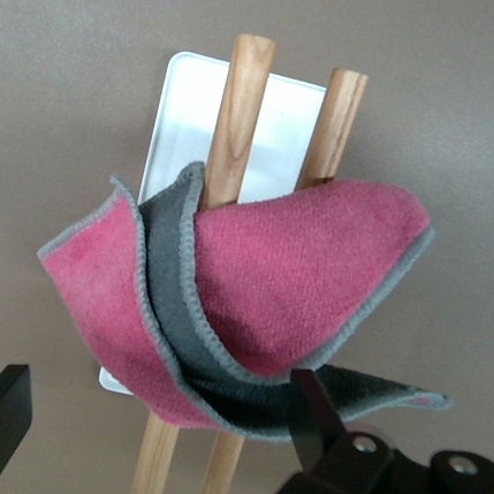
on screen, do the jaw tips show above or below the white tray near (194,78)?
The jaw tips appear below the white tray near (194,78) in the image.
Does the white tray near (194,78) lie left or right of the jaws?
Easy: right.
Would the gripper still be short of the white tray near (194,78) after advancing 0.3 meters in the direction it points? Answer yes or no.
no
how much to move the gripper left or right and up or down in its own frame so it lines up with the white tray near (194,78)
Move the gripper 0.013 meters right and 0.140 meters up.
